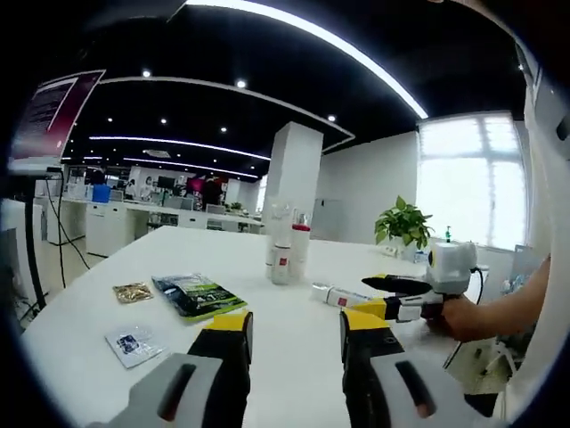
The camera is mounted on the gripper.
| depth at point (x=143, y=225) | 2.35 m |
| point (x=305, y=166) distance from viewpoint | 3.02 m |
| point (x=429, y=275) range from camera | 0.23 m |
